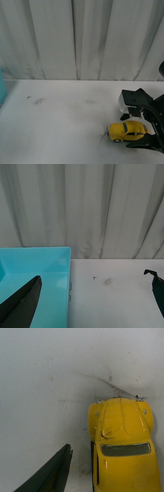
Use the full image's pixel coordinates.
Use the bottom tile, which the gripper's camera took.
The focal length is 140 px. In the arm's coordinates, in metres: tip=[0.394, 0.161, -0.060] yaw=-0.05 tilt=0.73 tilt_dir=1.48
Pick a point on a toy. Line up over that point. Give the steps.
Toy: pixel (123, 450)
Going straight down, the gripper lands at: (113, 445)
Error right in the image ≈ 0.003 m
Error up in the image ≈ -0.003 m
Image right, in the arm's axes = (cos(yaw), sin(yaw)) = (cos(-0.05), sin(-0.05)) = (0.999, -0.050)
Image up, in the arm's axes = (-sin(yaw), cos(yaw)) = (0.050, 0.999)
Move = error right × image right + error up × image up = 0.003 × (0.999, -0.050) + (-0.003) × (0.050, 0.999) = (0.003, -0.003) m
Target = tip + move = (0.394, 0.161) + (0.003, -0.003) = (0.397, 0.158) m
Distance to move = √(0.003² + (-0.003)²) = 0.004 m
Already lined up (within 0.02 m)? 0.004 < 0.02, so yes
